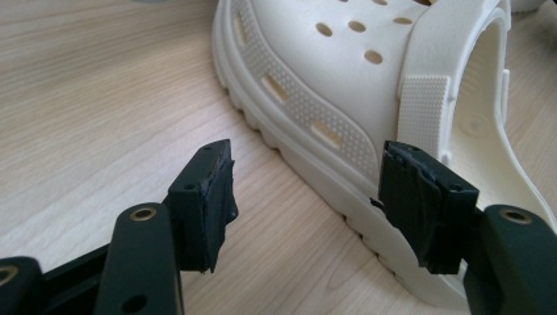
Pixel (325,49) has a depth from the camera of 13.5cm.
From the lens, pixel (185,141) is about 16.0cm away.
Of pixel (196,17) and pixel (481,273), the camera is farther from pixel (196,17).
